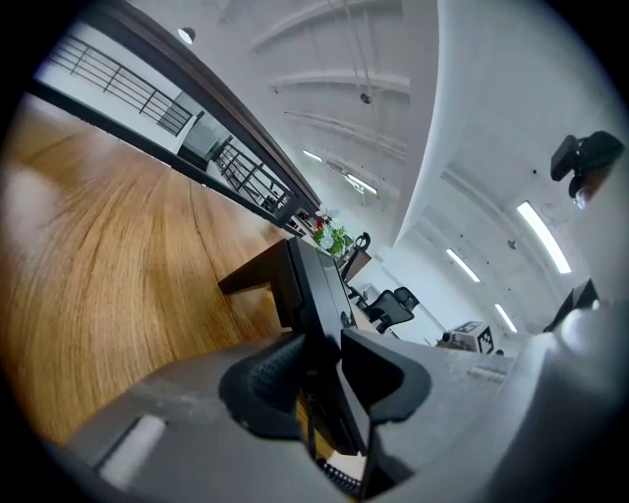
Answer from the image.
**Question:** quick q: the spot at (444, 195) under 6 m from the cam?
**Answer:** yes

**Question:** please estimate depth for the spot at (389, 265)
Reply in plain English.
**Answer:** The camera is separated from the spot at (389, 265) by 4.6 m.

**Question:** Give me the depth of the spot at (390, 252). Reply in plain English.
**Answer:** The spot at (390, 252) has a depth from the camera of 4.7 m.

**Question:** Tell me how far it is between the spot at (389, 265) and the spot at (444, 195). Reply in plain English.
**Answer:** A straight line from the spot at (389, 265) to the spot at (444, 195) would be 2.7 m long.

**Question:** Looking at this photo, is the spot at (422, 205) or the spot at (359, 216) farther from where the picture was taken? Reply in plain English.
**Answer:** When the spot at (422, 205) and the spot at (359, 216) are compared by camera distance, the farther is the spot at (359, 216).

